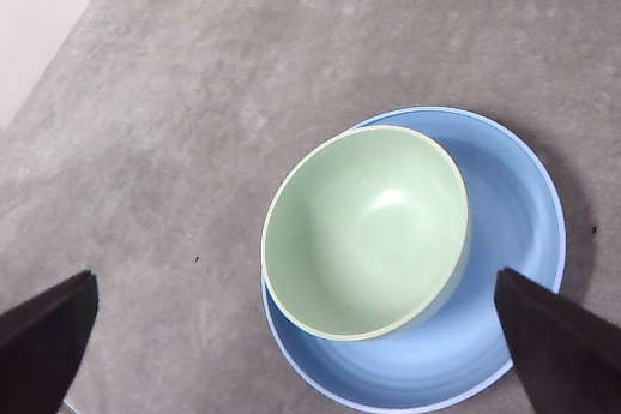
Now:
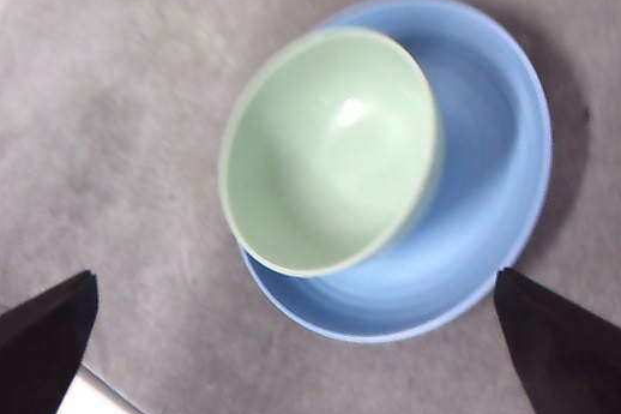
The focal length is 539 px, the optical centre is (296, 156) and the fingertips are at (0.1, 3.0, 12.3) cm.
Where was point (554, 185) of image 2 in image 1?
[564, 288]
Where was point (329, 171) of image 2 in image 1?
[358, 249]
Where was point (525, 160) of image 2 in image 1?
[540, 263]
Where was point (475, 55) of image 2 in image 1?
[499, 165]
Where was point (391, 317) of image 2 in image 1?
[403, 394]
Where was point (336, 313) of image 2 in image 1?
[350, 384]
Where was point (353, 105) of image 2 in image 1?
[387, 193]
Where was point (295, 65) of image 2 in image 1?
[340, 149]
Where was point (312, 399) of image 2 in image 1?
out of view
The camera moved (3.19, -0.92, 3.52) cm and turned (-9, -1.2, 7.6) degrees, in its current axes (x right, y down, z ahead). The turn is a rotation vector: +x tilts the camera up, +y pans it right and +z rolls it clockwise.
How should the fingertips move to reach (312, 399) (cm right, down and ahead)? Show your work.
Same point in image 1: out of view, so can't triangulate
Estimated depth ~ 31.4 cm
Right of the camera ~ 0.9 cm
Down from the camera ~ 14.0 cm
Offset = (right, down, depth) - fingertips = (0.9, 14.0, 31.4) - (0.1, 3.0, 12.3) = (0.8, 11.0, 19.1) cm
Between the fingers? no
